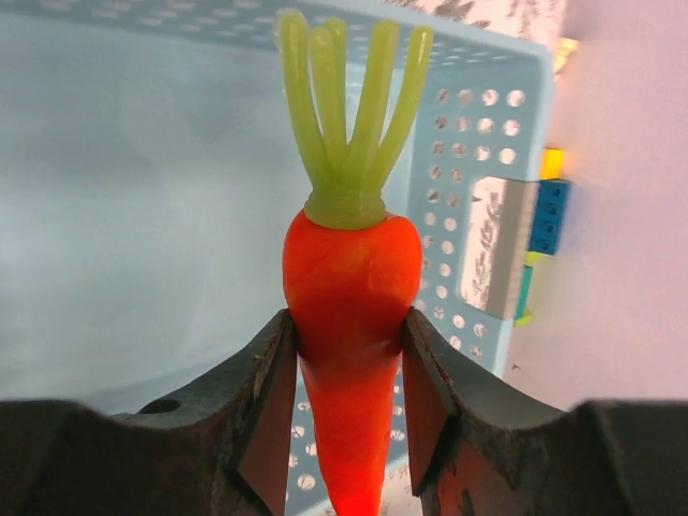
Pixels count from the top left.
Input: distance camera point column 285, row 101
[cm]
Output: 23.7 cm
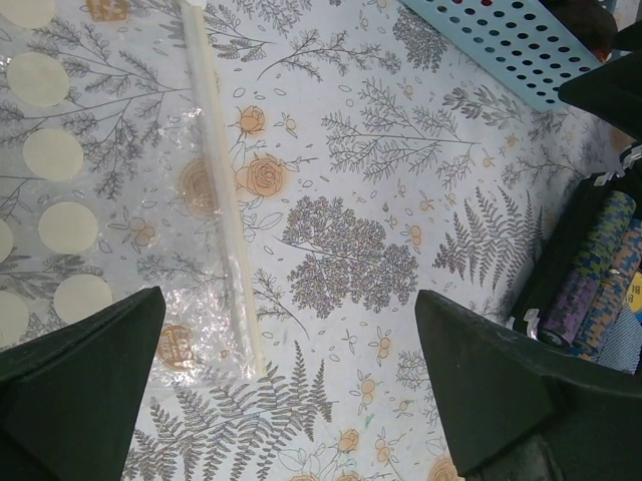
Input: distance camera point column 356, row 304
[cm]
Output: 33.9 cm
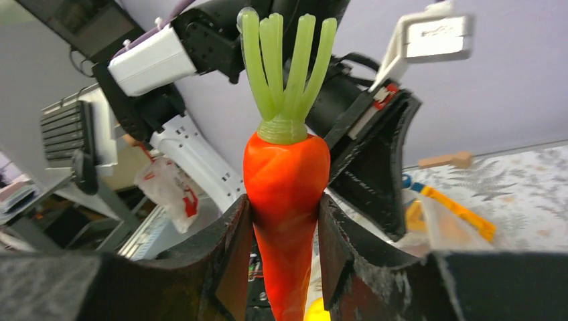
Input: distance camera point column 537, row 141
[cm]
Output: 59.1 cm
